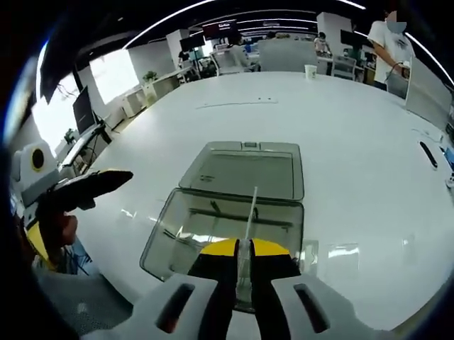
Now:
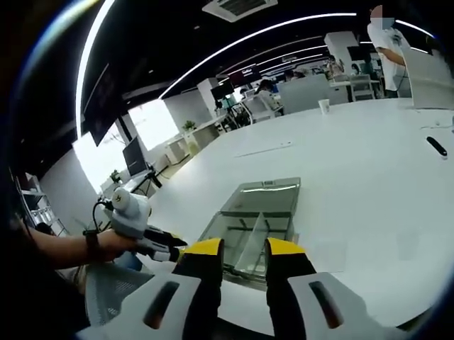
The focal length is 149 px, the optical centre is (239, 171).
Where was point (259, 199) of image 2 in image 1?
[239, 169]
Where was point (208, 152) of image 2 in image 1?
[166, 102]
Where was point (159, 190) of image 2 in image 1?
[108, 148]
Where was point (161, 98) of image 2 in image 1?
[125, 48]
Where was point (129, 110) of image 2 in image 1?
[90, 62]
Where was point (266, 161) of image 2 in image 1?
[240, 115]
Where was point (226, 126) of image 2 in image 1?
[188, 79]
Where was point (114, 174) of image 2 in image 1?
[68, 134]
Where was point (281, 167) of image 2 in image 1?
[262, 126]
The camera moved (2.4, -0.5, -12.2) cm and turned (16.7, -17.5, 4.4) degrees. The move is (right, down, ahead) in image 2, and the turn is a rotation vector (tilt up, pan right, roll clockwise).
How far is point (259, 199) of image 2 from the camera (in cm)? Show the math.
Same point in image 1: (239, 169)
Lens distortion: small
Without the rotation = (239, 169) rotated by (-16.7, 17.5, -4.4) degrees = (289, 213)
Parallax in x = 289 - 259 = 30 px
Pixels from centre = 289 - 239 = 50 px
Depth = (focal length * move right - pixels from centre * move ahead) / parallax = (149 * 2.4 - 50 * (-12.2)) / 30 = (357.6 - (-610)) / 30 = 967.6 / 30 = 32.3 cm
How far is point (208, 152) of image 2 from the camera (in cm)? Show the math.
Same point in image 1: (166, 102)
Lens distortion: too large to triangulate
Depth by eye: about 100.5 cm
